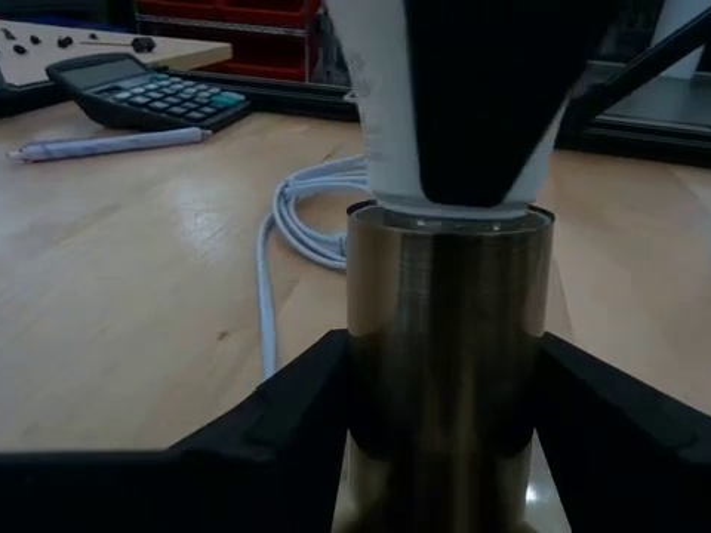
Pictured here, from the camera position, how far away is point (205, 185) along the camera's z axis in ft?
1.109

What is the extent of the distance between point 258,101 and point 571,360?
0.497m

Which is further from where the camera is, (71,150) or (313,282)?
(71,150)

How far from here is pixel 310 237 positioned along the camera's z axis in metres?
0.268

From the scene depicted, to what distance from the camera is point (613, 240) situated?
0.952ft

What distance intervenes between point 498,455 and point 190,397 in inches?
4.65

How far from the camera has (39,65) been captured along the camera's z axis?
67.6 cm

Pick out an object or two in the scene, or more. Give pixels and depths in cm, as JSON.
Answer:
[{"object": "brass socket", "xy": [449, 356], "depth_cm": 7.8}]

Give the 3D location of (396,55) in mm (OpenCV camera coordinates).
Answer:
(5, -27, 62)

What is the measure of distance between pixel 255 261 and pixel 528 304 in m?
0.192

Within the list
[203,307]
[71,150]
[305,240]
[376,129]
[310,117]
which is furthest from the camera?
[310,117]

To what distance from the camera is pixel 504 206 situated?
0.241 feet

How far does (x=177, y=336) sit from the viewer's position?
19.8 cm

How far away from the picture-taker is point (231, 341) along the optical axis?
19.6 cm

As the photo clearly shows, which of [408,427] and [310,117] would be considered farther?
[310,117]

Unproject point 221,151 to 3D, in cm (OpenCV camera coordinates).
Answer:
(-10.9, -9.4, 40.3)

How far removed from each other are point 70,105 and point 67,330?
0.393m

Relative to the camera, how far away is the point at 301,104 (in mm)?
514
